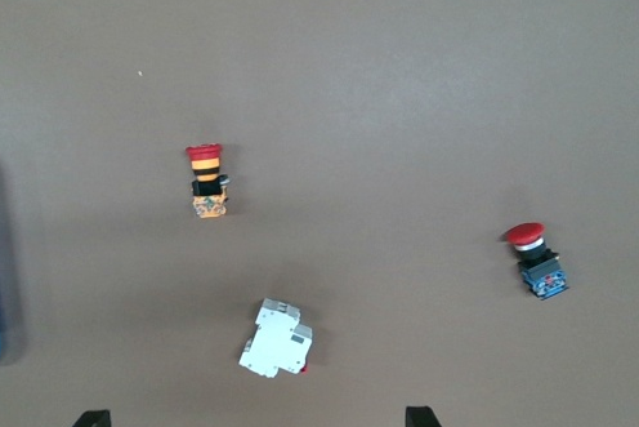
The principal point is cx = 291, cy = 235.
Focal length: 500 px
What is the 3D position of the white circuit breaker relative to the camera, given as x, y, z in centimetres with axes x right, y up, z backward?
(-1.4, -12.3, -55.3)
